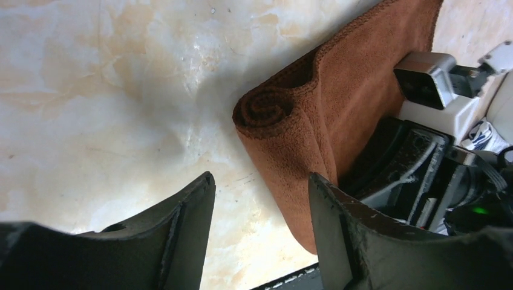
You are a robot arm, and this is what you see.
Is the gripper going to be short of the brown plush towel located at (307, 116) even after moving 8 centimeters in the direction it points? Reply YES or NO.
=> NO.
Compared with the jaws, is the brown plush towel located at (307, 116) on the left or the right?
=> Right.
